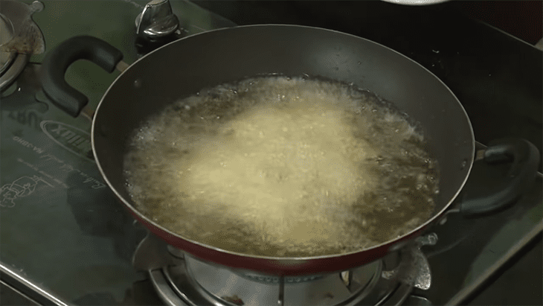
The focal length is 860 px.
Operator: If I'm looking through this camera, how far away is the spot at pixel column 381, row 109?
Robot: I'd say 76 cm.
Operator: Depth of the spot at pixel column 317, row 43 from the viewer?
Robot: Close to 76 cm.
Operator: i need the depth for the black pan handle at column 66, row 59
Robot: It's about 69 cm away.
